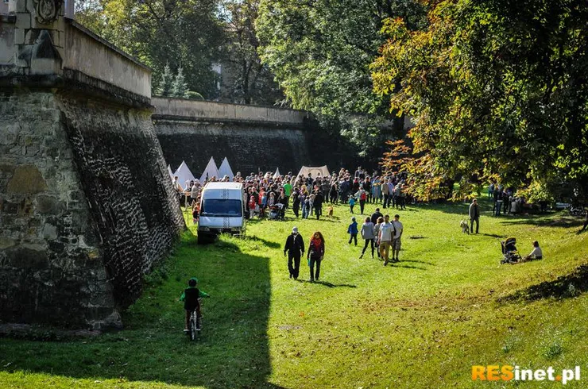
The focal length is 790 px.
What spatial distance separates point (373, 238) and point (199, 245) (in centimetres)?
612

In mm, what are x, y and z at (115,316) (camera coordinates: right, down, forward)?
(-3493, 2388, 15469)

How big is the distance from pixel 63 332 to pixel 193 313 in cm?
247

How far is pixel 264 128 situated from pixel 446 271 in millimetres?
31696

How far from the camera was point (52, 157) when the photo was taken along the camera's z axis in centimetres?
1560

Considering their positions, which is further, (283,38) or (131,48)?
(131,48)

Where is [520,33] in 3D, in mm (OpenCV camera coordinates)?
(4558, -3233, 15875)

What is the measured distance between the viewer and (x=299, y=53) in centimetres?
4619

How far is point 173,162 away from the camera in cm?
4416

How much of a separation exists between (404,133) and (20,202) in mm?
34596

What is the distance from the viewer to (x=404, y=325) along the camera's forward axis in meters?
15.9

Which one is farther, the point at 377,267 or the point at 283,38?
the point at 283,38

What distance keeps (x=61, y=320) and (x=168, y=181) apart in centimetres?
1363

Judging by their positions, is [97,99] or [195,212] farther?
[195,212]

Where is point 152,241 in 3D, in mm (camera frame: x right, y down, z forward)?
(-3896, 1299, 21703)

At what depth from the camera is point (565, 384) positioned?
10281mm

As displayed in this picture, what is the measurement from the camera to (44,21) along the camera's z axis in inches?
613

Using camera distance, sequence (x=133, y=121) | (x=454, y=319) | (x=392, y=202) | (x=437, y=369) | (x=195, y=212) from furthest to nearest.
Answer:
1. (x=392, y=202)
2. (x=195, y=212)
3. (x=133, y=121)
4. (x=454, y=319)
5. (x=437, y=369)

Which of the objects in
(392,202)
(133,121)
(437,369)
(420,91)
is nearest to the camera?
(437,369)

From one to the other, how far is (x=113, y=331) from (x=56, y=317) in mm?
1111

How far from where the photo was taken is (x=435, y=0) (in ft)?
77.7

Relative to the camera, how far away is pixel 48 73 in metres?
15.4

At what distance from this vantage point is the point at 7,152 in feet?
51.5
